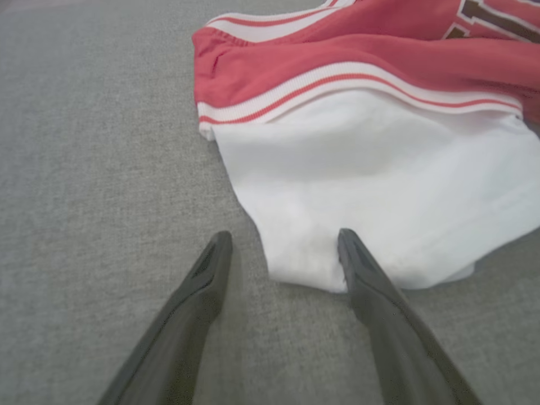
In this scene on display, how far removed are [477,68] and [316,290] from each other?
0.403ft

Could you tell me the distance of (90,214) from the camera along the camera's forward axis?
108 millimetres

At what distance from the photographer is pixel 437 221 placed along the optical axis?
0.099m

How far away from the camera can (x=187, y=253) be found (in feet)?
0.328

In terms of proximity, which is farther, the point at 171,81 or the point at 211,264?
the point at 171,81

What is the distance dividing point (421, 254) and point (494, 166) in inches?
1.99

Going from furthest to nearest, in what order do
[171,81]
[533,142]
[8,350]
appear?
[171,81] → [533,142] → [8,350]

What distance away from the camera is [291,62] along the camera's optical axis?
0.428 feet

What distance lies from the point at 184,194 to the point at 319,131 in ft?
0.197

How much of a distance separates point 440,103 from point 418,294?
87 millimetres

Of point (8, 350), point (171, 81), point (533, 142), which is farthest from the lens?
point (171, 81)

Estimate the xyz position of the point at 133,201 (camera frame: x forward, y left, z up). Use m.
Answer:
(0.112, 0.054, 0.000)

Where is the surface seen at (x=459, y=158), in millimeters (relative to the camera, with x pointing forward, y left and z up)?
(112, -80, 19)

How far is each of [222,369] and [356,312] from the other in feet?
0.146

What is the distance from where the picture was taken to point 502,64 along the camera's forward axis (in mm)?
116

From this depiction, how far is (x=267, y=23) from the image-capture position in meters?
0.159

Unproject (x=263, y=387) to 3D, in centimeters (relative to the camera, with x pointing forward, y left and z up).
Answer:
(7.9, 0.2, -5.5)

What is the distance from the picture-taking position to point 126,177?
118mm

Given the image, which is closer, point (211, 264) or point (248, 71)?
point (211, 264)

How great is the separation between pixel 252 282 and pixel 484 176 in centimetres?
9.9

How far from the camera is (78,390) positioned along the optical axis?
7.8 centimetres

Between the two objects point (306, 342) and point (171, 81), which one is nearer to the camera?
point (306, 342)

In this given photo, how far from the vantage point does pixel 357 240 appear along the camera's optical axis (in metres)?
0.092
